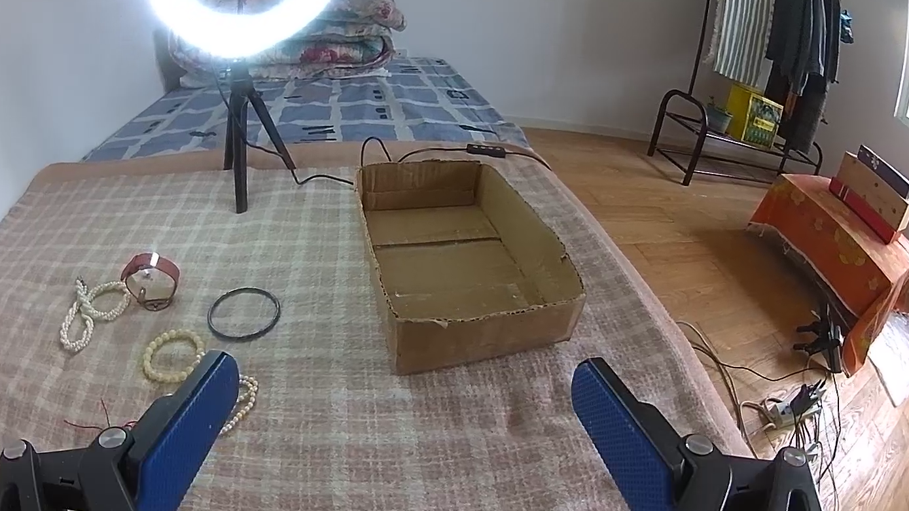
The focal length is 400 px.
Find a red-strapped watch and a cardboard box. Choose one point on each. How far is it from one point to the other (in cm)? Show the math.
Red-strapped watch: at (153, 294), depth ≈ 35.7 cm
Cardboard box: at (476, 279), depth ≈ 40.8 cm
Gap in the image plane ≈ 33.4 cm
Depth gap = 40.8 − 35.7 = 5.1 cm
Total distance = √(gap in the image plane² + depth gap²) = √(33.4² + 5.1²) = 33.8 cm
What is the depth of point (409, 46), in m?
1.623
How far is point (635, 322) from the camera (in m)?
0.356
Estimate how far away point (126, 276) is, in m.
0.328
